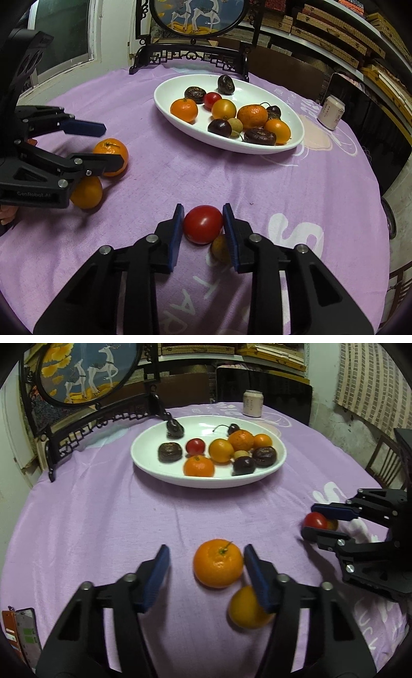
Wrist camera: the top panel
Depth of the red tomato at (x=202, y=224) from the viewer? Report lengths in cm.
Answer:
10.8 cm
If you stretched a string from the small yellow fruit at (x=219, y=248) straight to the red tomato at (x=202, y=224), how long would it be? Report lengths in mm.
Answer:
23 mm
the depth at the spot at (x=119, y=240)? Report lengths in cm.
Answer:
10.9 cm
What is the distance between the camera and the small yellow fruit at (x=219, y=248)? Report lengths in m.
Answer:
0.105 m
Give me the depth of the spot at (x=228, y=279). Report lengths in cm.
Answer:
10.1 cm
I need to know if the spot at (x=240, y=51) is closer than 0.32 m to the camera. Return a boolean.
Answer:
false
